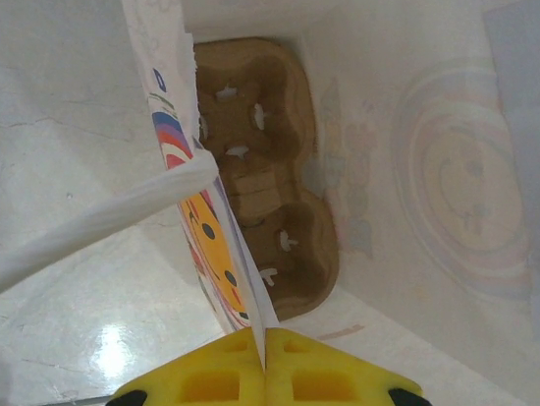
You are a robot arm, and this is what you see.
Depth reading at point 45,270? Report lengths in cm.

30.1 centimetres or so.

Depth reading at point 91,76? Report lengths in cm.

29.1 centimetres or so.

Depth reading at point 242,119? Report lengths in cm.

28.2 centimetres or so.

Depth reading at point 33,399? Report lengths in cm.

31.2 centimetres or so.

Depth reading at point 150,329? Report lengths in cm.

33.1 centimetres or so.

